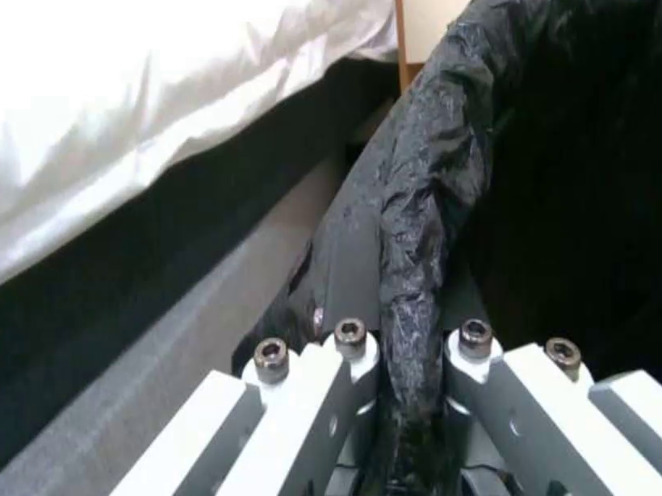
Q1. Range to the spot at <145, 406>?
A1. The distance between the lens and the spot at <145, 406> is 39.8 cm.

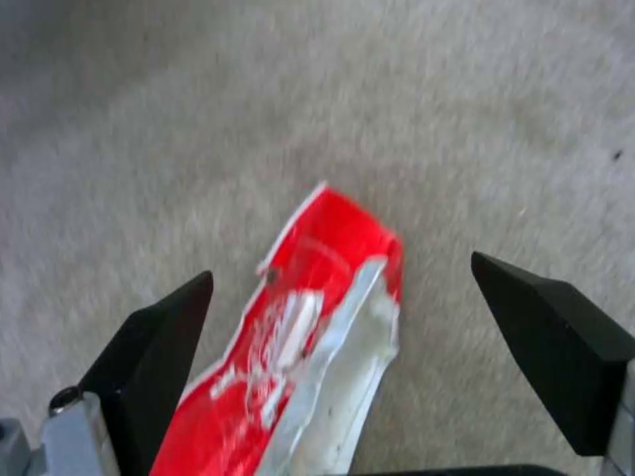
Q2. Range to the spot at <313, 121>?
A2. The distance between the lens and the spot at <313, 121> is 26.3 cm.

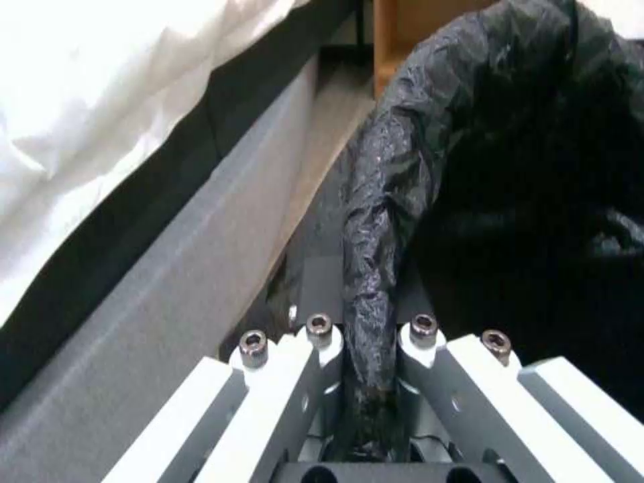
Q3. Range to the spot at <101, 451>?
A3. The distance between the lens and the spot at <101, 451> is 35.8 cm.

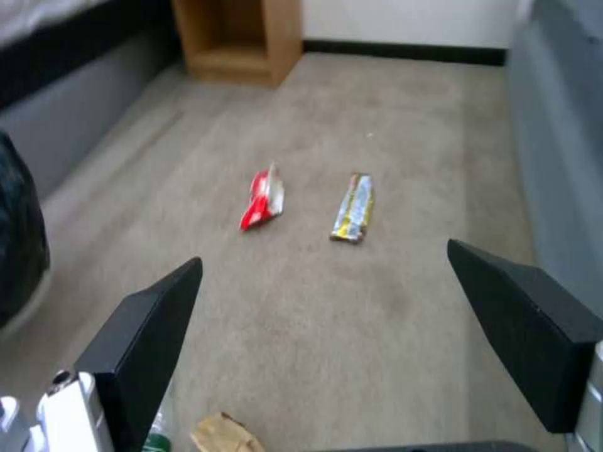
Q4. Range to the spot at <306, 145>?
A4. The distance between the lens and the spot at <306, 145> is 94.2 cm.

